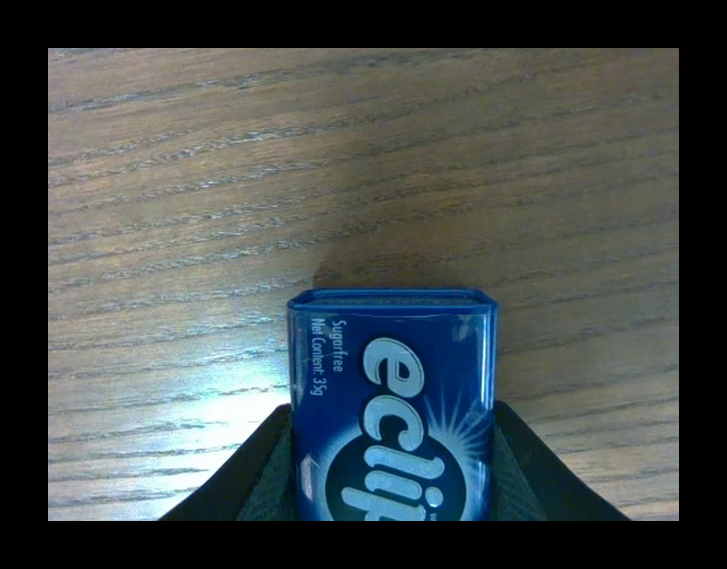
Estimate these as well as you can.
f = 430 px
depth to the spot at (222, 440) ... 106 mm
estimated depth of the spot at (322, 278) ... 98 mm
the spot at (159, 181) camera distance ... 98 mm
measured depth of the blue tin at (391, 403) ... 76 mm
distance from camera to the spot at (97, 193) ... 100 mm
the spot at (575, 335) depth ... 95 mm
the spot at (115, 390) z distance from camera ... 107 mm
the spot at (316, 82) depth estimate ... 92 mm
